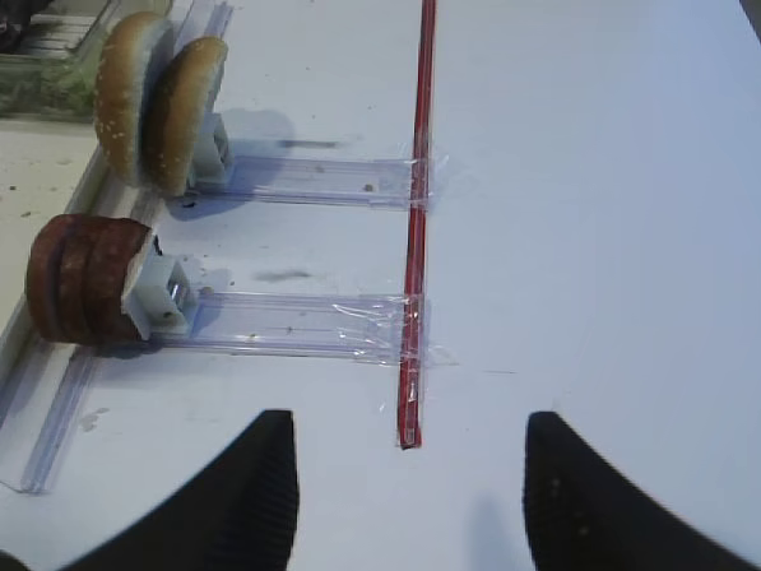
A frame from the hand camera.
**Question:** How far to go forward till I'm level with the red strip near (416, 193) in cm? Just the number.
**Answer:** 29.2

